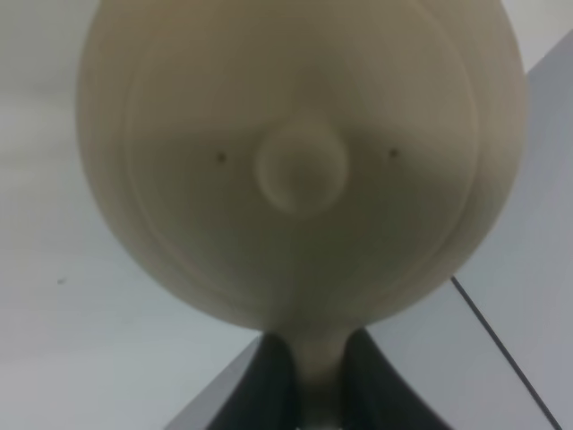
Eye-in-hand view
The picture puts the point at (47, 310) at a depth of 293 mm.
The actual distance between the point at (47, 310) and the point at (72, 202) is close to 90 mm.
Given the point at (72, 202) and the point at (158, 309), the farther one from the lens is the point at (158, 309).
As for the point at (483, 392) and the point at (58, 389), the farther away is the point at (483, 392).
